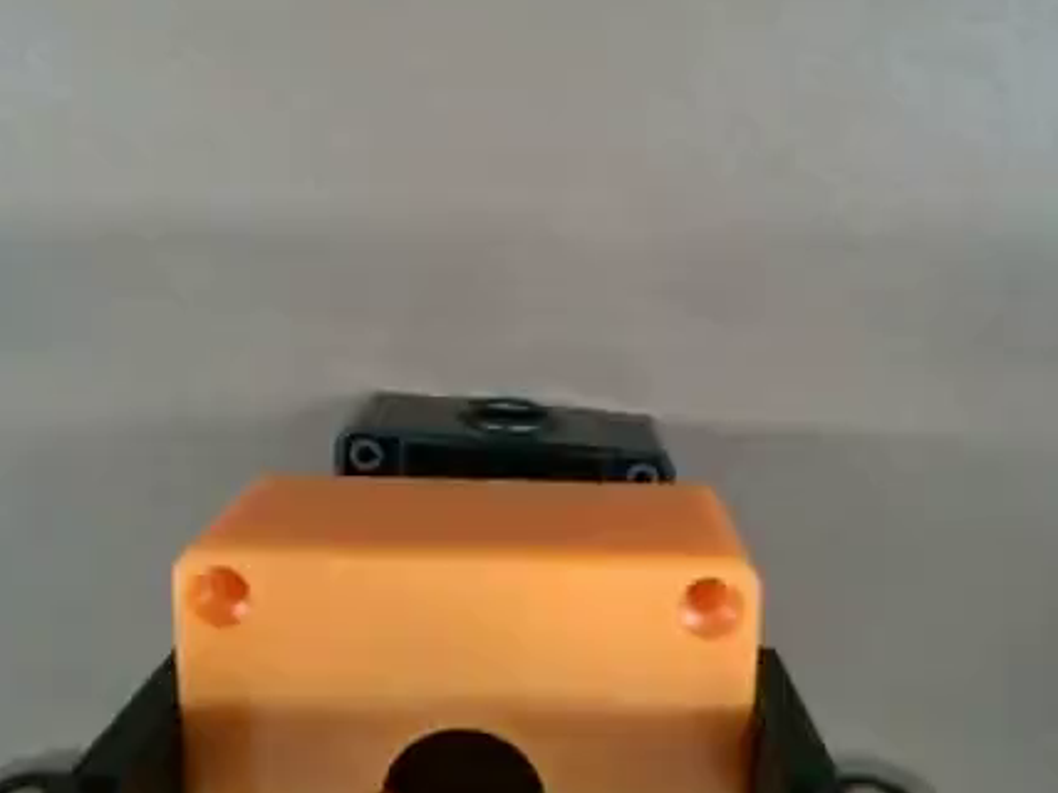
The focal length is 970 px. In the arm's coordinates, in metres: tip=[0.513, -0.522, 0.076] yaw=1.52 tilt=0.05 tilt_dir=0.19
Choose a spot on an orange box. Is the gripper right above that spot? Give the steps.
Orange box: at (568, 625)
Going straight down, the gripper lands at: (481, 672)
Gap right in the picture ≈ 0.014 m
Gap up in the picture ≈ 0.021 m
Picture right, in the arm's axes = (cos(yaw), sin(yaw)) = (cos(1.52), sin(1.52)) = (0.051, 0.999)
Picture up, in the arm's axes = (-sin(yaw), cos(yaw)) = (-0.999, 0.051)
Move = gap right × picture right + gap up × picture up = 0.014 × (0.051, 0.999) + 0.021 × (-0.999, 0.051) = (-0.020, 0.015) m
Goal = tip + move = (0.513, -0.522) + (-0.020, 0.015) = (0.493, -0.507) m
Distance to move = √((-0.020)² + 0.015²) = 0.025 m
Lined up (within 0.02 m)? 0.025 ≥ 0.02, so no
